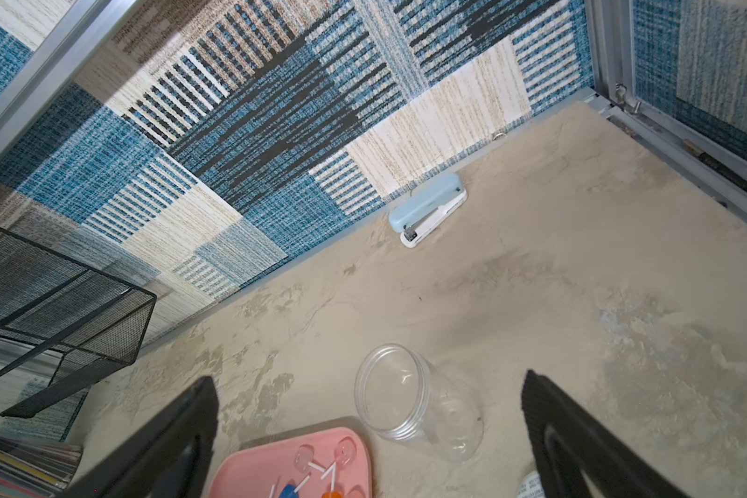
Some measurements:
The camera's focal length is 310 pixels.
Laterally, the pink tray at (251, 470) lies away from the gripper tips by 0.142 meters left.
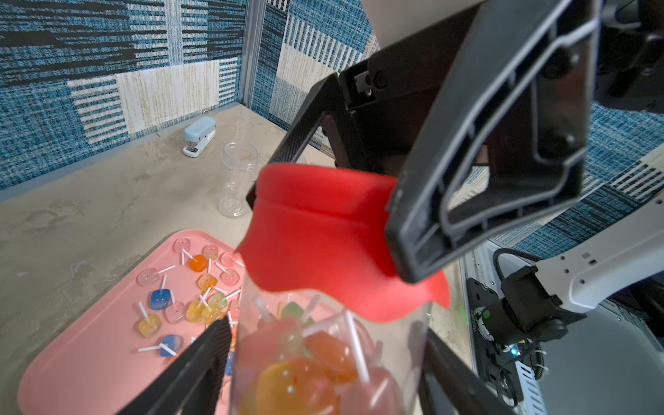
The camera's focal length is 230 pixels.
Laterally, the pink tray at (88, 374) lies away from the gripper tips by 0.229 meters left.
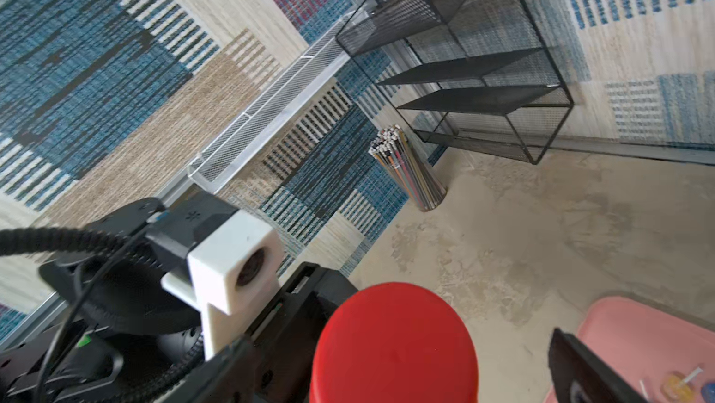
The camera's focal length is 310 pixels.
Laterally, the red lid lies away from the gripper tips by 0.004 meters left.
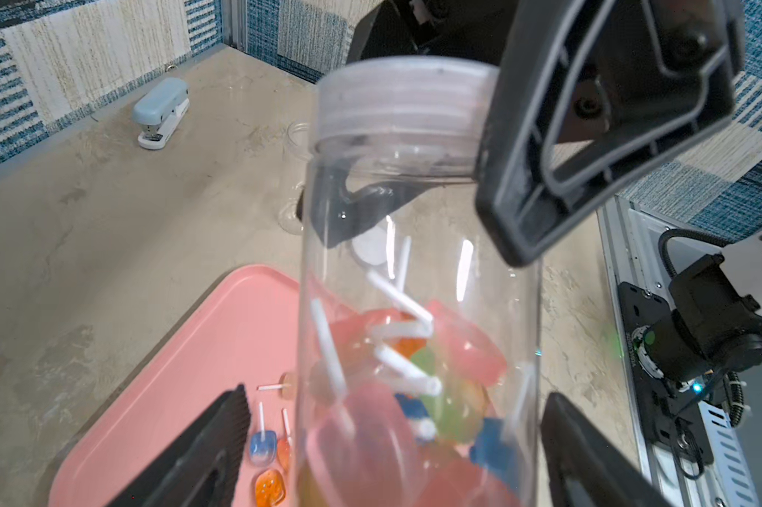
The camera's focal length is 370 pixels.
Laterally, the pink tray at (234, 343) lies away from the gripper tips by 0.144 meters left.
